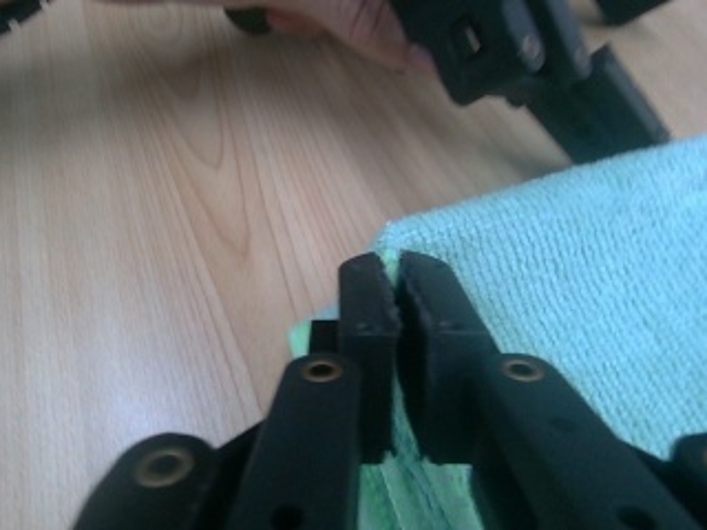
Question: Ranking the spot at pixel x=177, y=365 and the spot at pixel x=151, y=182 by distance from the camera, which comes out farther? Tell me briefly.
Answer: The spot at pixel x=151, y=182 is further.

Question: How far off is the spot at pixel x=257, y=47 from the spot at pixel x=372, y=336? [centimetres] No need to be exact. Tell me briefly.
Answer: About 17 centimetres.

Question: If I'm looking through this camera, how far away is the spot at pixel x=372, y=336? [centimetres] No need to be exact. Tell me briefly.
Answer: The camera is 7 centimetres from the spot at pixel x=372, y=336.

Question: Does the camera see the spot at pixel x=480, y=69 at a greater distance than the spot at pixel x=257, y=47?
Answer: No.

Question: So which is further, the spot at pixel x=54, y=363 or the spot at pixel x=69, y=157? Tell me briefly.
Answer: The spot at pixel x=69, y=157 is the farther one.

Question: how far apart the spot at pixel x=480, y=69 and the spot at pixel x=54, y=363
[centimetres] No need to be exact. Tell me briefly.
Answer: approx 15 centimetres

